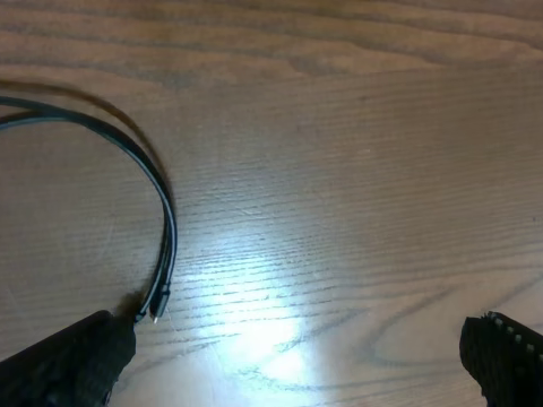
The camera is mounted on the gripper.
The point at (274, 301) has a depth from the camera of 0.275 m.
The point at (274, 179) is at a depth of 0.249 m.
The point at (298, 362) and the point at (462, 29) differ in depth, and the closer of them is the point at (462, 29).
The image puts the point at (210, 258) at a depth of 0.258 m.
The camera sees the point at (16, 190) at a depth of 0.226 m.
